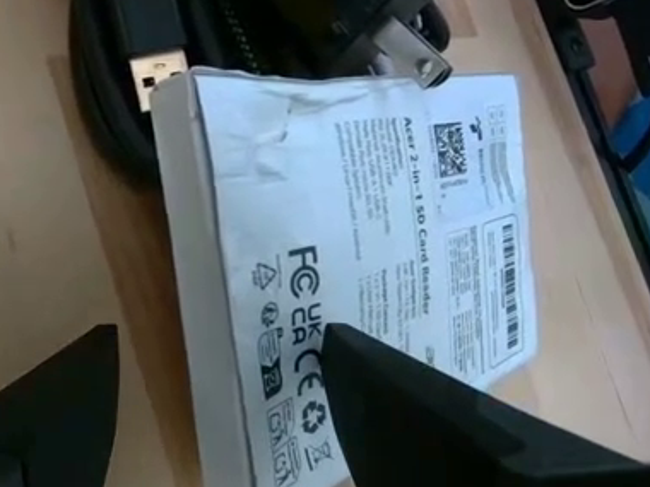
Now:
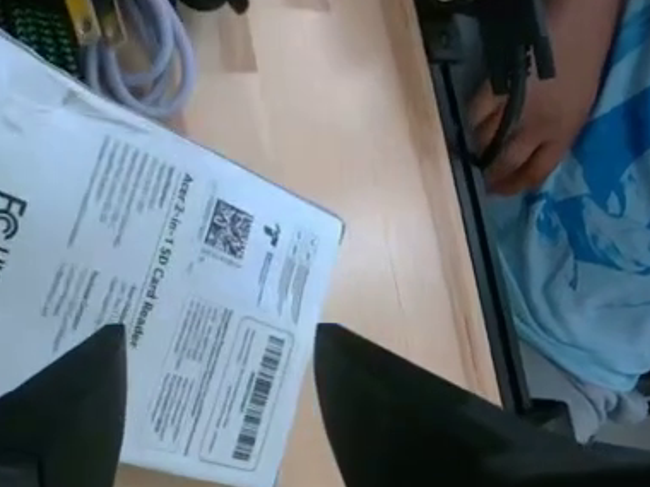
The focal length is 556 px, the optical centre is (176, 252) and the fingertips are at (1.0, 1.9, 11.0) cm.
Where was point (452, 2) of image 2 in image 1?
[588, 9]
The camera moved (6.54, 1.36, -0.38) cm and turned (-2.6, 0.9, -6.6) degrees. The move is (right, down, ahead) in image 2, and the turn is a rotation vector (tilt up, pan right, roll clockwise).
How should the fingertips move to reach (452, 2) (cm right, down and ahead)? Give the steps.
In image 1: (588, 9)
Lens distortion: small
Corrected for the turn = (588, 9) rotated by (2.6, -0.9, 6.6) degrees = (609, 31)
Disparity in x = 609 - 452 = 157 px
Pixels from centre = 609 - 176 = 433 px
Depth = (focal length * move right - pixels from centre * move ahead) / disparity = (556 * 6.54 - 433 * (-0.38)) / 157 = (3636.24 - (-164.54)) / 157 = 3800.78 / 157 = 24.2 cm
Right of the camera = (x - centre x) * depth / focal length = (452 - 176) * 24.2 / 556 = 12.0 cm
Down from the camera = (y - centre y) * depth / focal length = (2 - 252) * 24.2 / 556 = -10.9 cm
Offset = (right, down, depth) - fingertips = (12.0, -10.9, 24.2) - (1.0, 1.9, 11.0) = (11.0, -12.8, 13.2) cm
Between the fingers? no
